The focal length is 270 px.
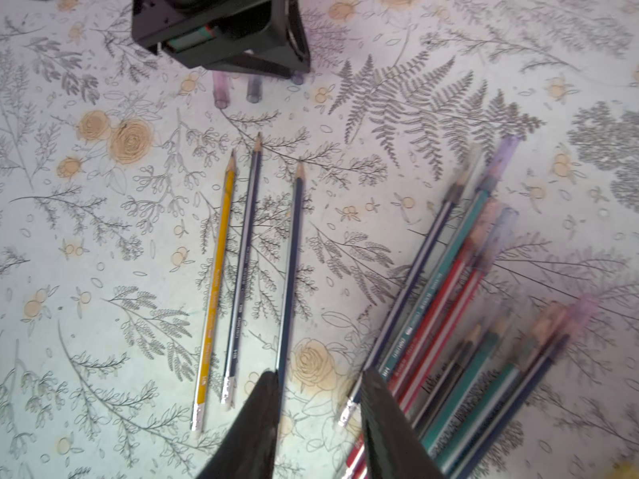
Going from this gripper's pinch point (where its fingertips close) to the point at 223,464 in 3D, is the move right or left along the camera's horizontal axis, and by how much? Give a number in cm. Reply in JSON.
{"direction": "left", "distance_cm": 2.1}

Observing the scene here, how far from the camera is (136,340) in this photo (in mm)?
189

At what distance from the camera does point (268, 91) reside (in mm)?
223

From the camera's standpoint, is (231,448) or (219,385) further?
(219,385)

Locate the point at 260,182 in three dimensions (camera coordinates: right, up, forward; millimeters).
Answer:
(-45, 41, 206)

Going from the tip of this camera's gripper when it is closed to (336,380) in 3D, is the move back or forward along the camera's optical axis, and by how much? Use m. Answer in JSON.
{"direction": "forward", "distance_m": 0.077}

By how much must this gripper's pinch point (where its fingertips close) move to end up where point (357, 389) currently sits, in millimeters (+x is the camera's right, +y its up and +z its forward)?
(23, -35, 68)

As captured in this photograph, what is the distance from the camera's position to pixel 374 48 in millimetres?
224

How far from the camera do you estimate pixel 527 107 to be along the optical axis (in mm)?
203

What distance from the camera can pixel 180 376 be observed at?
0.182 metres

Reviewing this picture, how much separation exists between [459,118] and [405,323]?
0.149 metres

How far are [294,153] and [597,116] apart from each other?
0.225 meters

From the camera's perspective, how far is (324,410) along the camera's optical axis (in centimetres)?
17.0

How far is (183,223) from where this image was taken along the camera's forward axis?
0.204m

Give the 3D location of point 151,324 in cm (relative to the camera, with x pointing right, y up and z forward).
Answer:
(-11.9, -5.6, 19.1)

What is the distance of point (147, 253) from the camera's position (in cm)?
20.2

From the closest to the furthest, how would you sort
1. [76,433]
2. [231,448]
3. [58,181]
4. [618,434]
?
[231,448] < [618,434] < [76,433] < [58,181]

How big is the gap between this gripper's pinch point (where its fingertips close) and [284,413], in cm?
9.5

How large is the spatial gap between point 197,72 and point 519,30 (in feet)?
0.892

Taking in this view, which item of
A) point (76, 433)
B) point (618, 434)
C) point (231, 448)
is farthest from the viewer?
point (76, 433)

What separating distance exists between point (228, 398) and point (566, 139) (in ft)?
0.947

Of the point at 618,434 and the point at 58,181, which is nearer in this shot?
the point at 618,434

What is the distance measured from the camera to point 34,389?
0.615ft

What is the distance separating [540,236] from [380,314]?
0.119 meters

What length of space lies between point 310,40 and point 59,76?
234 millimetres

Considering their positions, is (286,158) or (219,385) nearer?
(219,385)

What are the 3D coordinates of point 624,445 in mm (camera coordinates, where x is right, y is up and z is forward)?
(173, -109, 155)
